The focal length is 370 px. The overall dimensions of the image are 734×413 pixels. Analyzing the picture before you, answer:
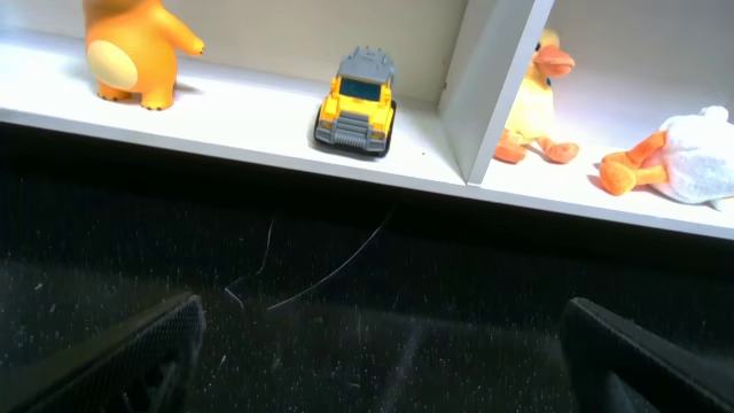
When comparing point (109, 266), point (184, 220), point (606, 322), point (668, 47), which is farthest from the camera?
point (668, 47)

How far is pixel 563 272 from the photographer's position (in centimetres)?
37.6

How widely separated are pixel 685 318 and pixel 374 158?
13.03 inches

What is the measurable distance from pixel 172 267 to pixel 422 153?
0.232 metres

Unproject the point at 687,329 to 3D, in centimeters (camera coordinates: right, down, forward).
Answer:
(30.0, 11.2, 33.6)

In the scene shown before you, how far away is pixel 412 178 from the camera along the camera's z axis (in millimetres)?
299

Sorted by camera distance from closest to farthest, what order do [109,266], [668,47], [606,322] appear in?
1. [606,322]
2. [109,266]
3. [668,47]

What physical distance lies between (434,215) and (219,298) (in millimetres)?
248

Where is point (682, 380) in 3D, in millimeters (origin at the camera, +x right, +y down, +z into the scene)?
(53, 28, 61)

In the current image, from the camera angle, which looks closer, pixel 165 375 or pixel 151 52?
pixel 165 375

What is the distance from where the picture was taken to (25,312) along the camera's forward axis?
24.4 centimetres

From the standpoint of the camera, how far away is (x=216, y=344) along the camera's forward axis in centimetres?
24.8

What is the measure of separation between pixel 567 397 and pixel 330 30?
1.350ft

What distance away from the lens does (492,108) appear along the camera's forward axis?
0.272m

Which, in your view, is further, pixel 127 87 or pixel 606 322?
pixel 127 87

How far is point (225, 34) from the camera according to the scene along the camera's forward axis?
1.405 ft

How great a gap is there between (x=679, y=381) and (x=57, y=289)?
0.336 metres

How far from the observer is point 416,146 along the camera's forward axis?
1.140 ft

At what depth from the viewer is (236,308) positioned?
0.904ft

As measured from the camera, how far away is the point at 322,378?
0.241 meters

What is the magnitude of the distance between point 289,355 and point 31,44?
43.9 centimetres

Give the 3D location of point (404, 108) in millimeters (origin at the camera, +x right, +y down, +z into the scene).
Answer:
(52, -113, 427)

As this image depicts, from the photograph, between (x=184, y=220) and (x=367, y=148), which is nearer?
(x=367, y=148)
